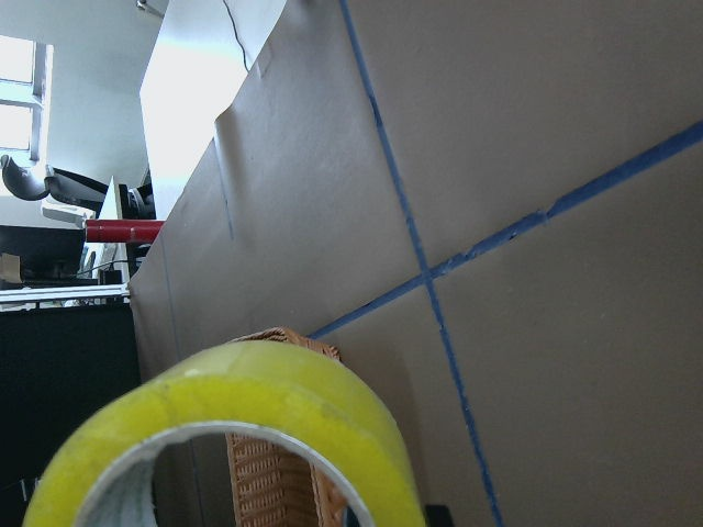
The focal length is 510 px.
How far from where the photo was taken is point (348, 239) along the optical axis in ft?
1.791

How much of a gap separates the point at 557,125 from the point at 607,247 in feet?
0.289

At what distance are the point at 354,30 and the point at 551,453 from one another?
43.0 cm

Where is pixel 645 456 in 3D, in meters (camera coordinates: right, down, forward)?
(0.172, 0.115, 0.299)

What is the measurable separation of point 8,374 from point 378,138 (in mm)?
1265

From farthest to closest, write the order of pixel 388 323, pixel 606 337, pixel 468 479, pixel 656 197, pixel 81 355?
1. pixel 81 355
2. pixel 388 323
3. pixel 468 479
4. pixel 606 337
5. pixel 656 197

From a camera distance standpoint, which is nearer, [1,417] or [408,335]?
[408,335]

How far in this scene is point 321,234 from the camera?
0.593 metres

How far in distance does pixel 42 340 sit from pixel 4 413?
0.194 metres

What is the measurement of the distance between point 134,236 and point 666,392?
4.454 ft

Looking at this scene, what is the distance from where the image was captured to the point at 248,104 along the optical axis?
74.5 centimetres

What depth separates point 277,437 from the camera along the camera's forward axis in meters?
0.105

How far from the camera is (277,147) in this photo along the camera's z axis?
0.674 m

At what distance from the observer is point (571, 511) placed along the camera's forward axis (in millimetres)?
339

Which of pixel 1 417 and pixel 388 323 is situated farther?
pixel 1 417

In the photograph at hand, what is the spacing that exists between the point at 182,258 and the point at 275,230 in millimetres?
433

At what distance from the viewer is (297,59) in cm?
62.2

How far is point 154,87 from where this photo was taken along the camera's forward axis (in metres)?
1.593

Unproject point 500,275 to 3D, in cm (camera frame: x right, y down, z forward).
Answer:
(11.1, 1.0, 38.2)

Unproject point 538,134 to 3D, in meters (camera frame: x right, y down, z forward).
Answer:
(0.128, -0.088, 0.350)

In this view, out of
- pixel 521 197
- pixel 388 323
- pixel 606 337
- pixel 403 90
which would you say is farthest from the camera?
pixel 388 323

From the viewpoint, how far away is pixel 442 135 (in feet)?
1.396

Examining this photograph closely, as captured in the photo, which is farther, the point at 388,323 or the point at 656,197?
the point at 388,323
